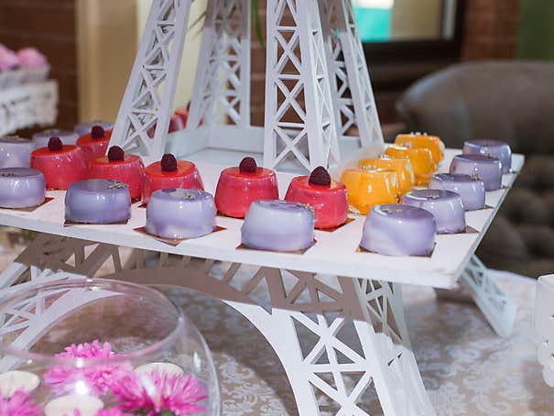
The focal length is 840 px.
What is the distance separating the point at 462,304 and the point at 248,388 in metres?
0.43

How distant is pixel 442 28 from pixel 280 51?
197cm

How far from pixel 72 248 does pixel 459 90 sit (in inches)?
52.4

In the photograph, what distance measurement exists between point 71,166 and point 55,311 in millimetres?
301

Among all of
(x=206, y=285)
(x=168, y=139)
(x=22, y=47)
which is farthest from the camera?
(x=22, y=47)

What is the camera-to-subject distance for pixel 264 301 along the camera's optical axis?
1283mm

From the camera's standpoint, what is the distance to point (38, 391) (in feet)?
1.88

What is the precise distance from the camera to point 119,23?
2284 millimetres

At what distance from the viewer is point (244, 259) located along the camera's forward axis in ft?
2.44

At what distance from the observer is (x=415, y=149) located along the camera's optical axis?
104 centimetres

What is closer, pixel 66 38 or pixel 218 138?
pixel 218 138

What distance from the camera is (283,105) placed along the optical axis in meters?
0.94

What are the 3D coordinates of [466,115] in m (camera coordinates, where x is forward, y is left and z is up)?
(2.08, -0.47, 0.23)

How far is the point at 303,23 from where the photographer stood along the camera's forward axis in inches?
35.9

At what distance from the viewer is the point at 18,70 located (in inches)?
84.4

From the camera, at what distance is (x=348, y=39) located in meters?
1.07

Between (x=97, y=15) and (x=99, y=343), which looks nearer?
(x=99, y=343)

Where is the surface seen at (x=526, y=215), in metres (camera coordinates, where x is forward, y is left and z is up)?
(2.24, -0.67, -0.02)

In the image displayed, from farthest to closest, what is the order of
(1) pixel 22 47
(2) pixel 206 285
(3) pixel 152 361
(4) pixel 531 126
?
(1) pixel 22 47, (4) pixel 531 126, (2) pixel 206 285, (3) pixel 152 361

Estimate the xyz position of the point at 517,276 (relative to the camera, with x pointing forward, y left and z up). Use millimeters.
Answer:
(1401, -405, -115)

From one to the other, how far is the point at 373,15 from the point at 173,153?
6.22 feet

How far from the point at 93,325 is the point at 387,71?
2202mm
